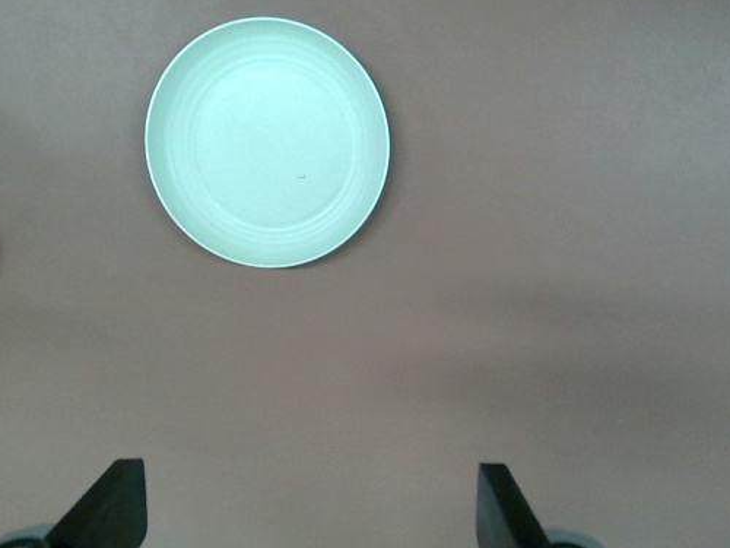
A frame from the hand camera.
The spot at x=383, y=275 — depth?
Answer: That's 0.575 m.
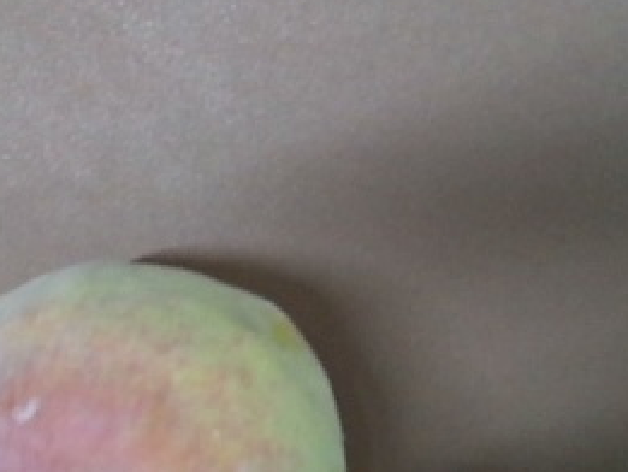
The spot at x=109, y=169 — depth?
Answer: That's 0.175 m.
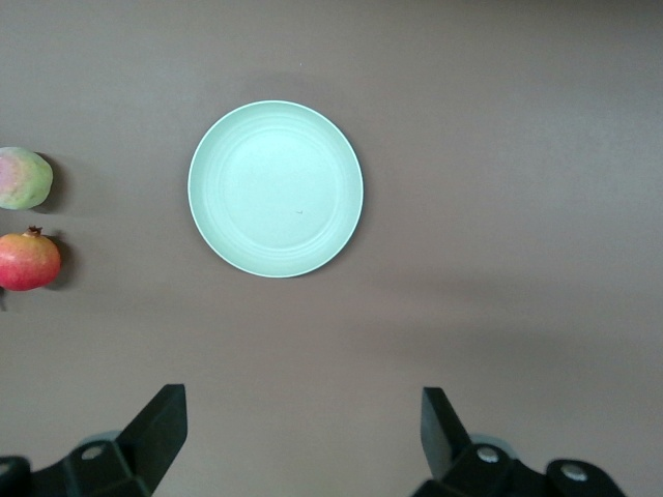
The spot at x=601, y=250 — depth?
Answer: That's 0.550 m.
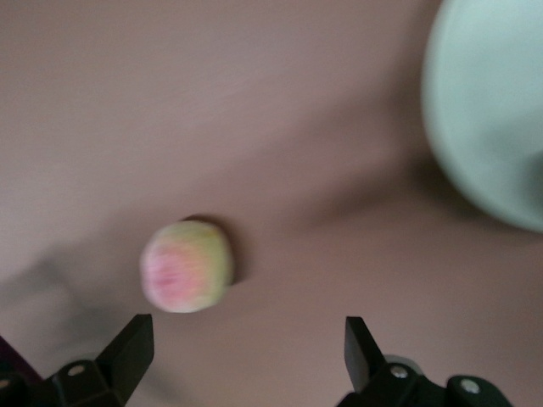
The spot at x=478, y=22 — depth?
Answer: That's 0.215 m.
